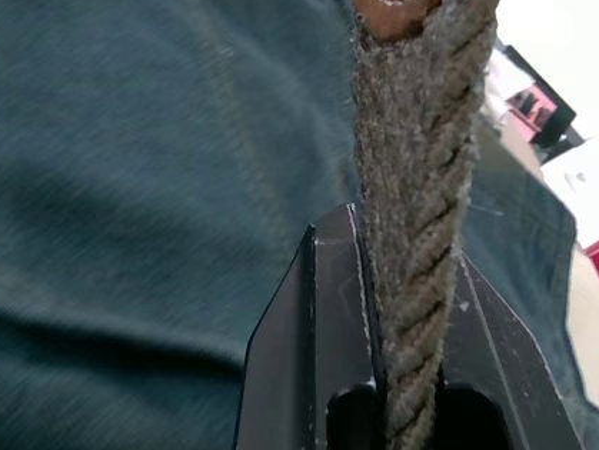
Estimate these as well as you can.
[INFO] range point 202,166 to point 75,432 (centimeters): 9.5
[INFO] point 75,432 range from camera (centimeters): 10.7
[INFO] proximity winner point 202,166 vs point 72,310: point 72,310
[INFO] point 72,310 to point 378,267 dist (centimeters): 8.0
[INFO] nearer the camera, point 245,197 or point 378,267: point 378,267
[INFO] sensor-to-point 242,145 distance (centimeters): 20.6
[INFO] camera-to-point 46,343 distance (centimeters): 11.5
